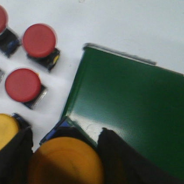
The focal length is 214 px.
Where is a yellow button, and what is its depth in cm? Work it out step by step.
Position in the image: (65, 171)
Endpoints: (28, 173), (103, 173)
Apparent size = 103 - 28 = 75 px
Real size ≈ 3.7 cm
Distance from the camera = focal length · real size / apparent size = 214 · 3.7 / 75 = 10.6 cm
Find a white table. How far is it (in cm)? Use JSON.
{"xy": [153, 30], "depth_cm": 31.5}
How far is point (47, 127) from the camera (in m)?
0.294
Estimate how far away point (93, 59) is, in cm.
23.6
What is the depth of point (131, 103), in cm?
22.9
